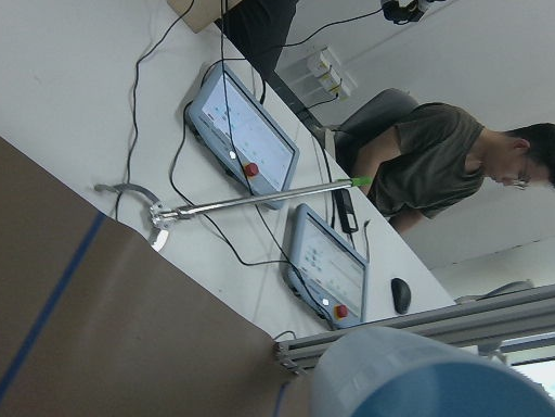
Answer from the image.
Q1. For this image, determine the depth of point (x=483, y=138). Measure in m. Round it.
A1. roughly 1.71 meters

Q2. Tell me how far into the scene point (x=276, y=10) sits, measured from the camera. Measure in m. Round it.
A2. roughly 1.37 meters

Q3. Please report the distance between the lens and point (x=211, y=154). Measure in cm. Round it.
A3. roughly 101 centimeters

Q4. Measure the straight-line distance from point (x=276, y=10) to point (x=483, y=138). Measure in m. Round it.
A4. roughly 0.84 meters

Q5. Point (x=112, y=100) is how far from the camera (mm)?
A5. roughly 848 millimeters

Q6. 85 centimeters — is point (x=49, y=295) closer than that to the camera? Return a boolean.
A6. true

